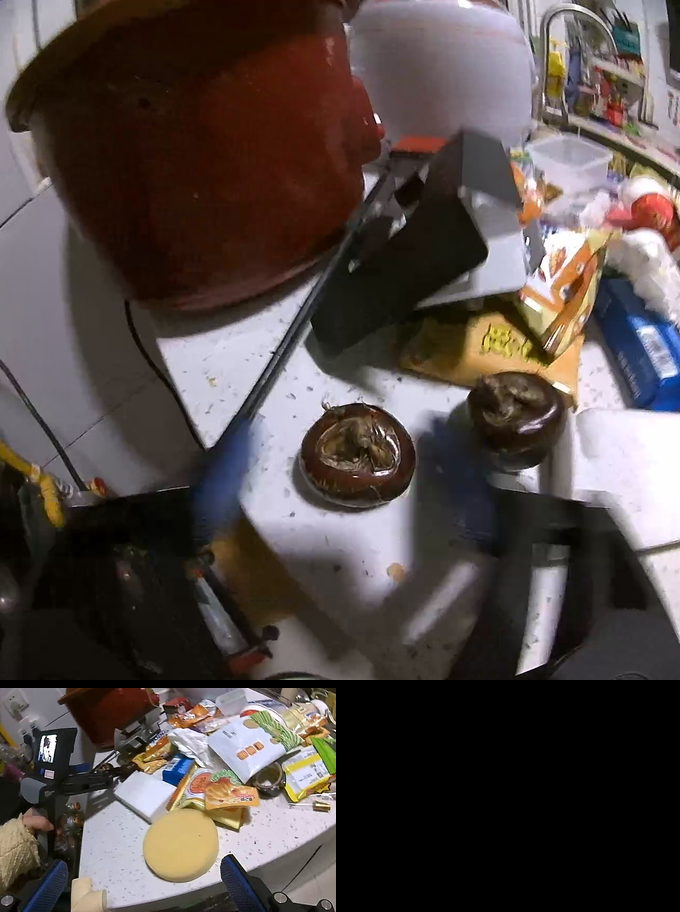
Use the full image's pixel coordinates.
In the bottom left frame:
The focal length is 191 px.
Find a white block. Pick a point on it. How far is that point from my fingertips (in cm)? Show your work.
Where the fingertips would meet: at (145, 859), depth ~ 12.9 cm
White block: at (142, 795), depth ~ 28.0 cm
Ahead = object depth - fingertip depth = 28.0 - 12.9 = 15.1 cm
Right of the fingertips ~ -0.3 cm
Down from the fingertips ~ -5.4 cm
Total distance = sqrt(ahead**2 + right**2 + down**2) = sqrt(15.1**2 + (-0.3)**2 + (-5.4)**2) = 16.0 cm
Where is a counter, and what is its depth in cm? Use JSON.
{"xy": [118, 836], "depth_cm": 27.5}
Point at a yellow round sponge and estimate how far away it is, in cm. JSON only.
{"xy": [180, 844], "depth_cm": 20.3}
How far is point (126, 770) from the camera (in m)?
0.336
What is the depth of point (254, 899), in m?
0.070
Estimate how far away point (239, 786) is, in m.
0.196
